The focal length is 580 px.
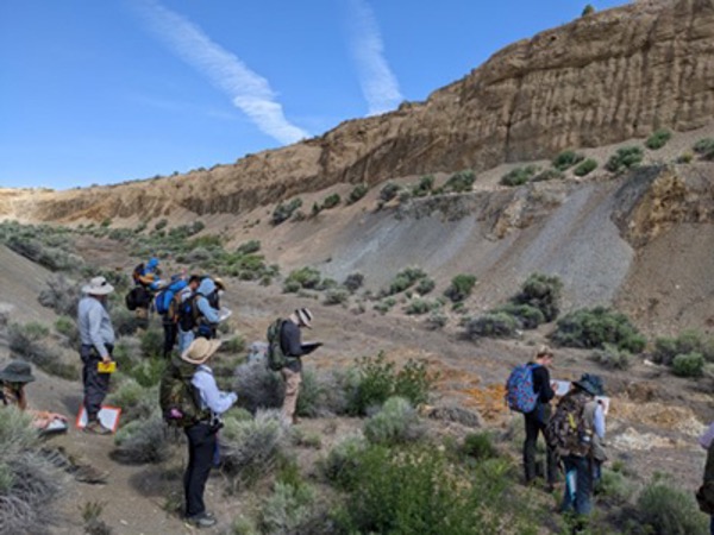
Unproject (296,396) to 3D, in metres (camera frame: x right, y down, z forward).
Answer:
(-0.78, 1.68, 7.58)

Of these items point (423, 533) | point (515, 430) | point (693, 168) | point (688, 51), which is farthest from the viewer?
point (688, 51)

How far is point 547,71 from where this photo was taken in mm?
30031

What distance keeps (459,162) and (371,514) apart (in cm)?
3015

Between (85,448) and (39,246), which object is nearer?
(85,448)

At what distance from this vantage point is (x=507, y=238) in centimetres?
2334

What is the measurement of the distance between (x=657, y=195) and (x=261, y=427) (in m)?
17.4

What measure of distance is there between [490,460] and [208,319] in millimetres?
4298

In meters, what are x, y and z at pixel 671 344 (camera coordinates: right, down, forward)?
(7.25, 1.77, 13.41)

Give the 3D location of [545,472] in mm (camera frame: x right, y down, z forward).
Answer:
(2196, 2390, 6777)

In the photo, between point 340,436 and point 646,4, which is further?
point 646,4

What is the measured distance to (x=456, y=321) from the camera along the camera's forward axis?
18.4 metres

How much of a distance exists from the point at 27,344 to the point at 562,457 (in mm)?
7729

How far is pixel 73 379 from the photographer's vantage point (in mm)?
8898

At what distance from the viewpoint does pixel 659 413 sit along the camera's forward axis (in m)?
10.2

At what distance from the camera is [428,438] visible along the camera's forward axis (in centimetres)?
738

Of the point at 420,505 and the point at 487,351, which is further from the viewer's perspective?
the point at 487,351

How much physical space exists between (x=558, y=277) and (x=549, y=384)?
13.0m

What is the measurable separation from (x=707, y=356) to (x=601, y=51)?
64.8 feet

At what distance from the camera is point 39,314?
1222 centimetres

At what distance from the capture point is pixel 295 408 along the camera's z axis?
8.06m

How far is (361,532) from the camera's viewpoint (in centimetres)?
469

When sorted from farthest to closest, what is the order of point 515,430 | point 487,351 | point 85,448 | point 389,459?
point 487,351
point 515,430
point 85,448
point 389,459
